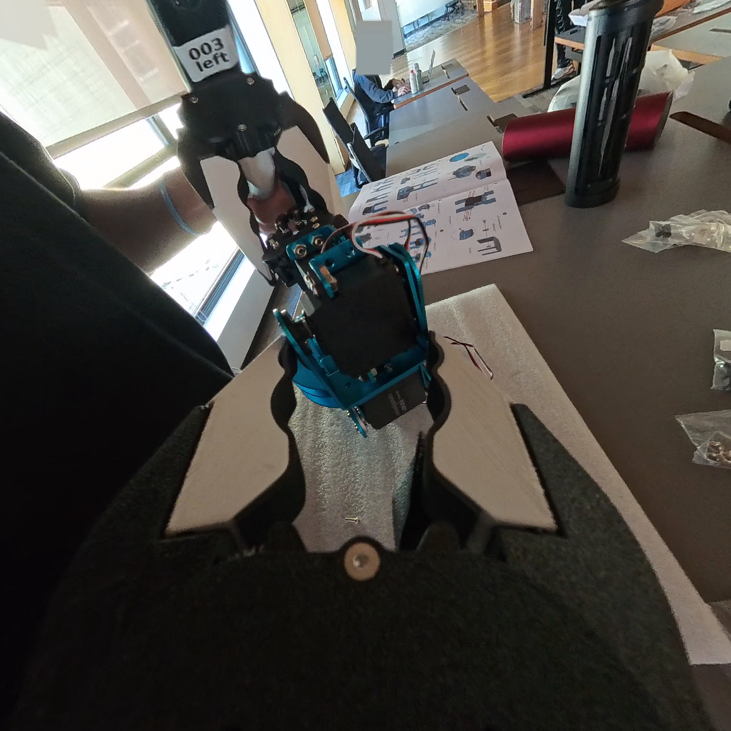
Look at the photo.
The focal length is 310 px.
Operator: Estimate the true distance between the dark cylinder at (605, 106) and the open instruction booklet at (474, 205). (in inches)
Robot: 7.1
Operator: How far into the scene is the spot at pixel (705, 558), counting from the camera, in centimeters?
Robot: 16.5
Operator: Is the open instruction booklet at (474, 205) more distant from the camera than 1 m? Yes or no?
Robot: No.
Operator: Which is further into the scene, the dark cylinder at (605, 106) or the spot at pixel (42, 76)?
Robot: spot at pixel (42, 76)
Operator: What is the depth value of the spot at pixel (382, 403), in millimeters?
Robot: 179
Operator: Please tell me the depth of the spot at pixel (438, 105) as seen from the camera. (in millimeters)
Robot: 2576
